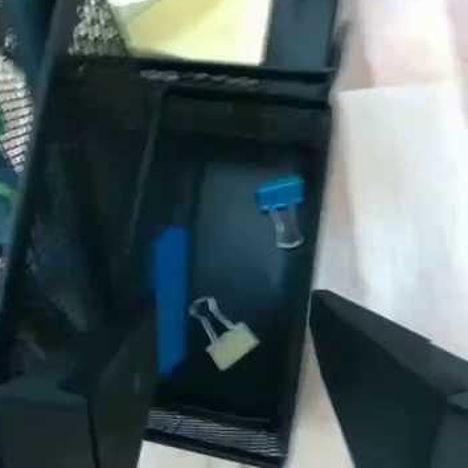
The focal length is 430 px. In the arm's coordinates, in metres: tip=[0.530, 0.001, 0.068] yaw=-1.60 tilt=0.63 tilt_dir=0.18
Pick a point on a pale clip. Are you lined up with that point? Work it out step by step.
Pale clip: at (221, 339)
Going straight down, the gripper lands at: (244, 320)
Offset right in the image ≈ -0.009 m
Offset up in the image ≈ -0.006 m
Image right, in the arm's axes = (cos(yaw), sin(yaw)) = (cos(-1.60), sin(-1.60)) = (-0.029, -1.000)
Image up, in the arm's axes = (-sin(yaw), cos(yaw)) = (1.000, -0.029)
Move = offset right × image right + offset up × image up = -0.009 × (-0.029, -1.000) + (-0.006) × (1.000, -0.029) = (-0.006, 0.009) m
New position = tip + move = (0.530, 0.001) + (-0.006, 0.009) = (0.524, 0.010) m
Length of the move = √((-0.006)² + 0.009²) = 0.011 m
Lined up (within 0.02 m)? 0.011 < 0.02, so yes
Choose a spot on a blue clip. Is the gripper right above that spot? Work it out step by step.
Blue clip: at (279, 202)
Going straight down, the gripper lands at: (244, 320)
Offset right in the image ≈ 0.014 m
Offset up in the image ≈ 0.040 m
Image right, in the arm's axes = (cos(yaw), sin(yaw)) = (cos(-1.60), sin(-1.60)) = (-0.029, -1.000)
Image up, in the arm's axes = (-sin(yaw), cos(yaw)) = (1.000, -0.029)
Move = offset right × image right + offset up × image up = 0.014 × (-0.029, -1.000) + 0.040 × (1.000, -0.029) = (0.040, -0.015) m
New position = tip + move = (0.530, 0.001) + (0.040, -0.015) = (0.570, -0.014) m
Length of the move = √(0.040² + (-0.015)²) = 0.043 m
Lined up (within 0.02 m)? 0.043 ≥ 0.02, so no
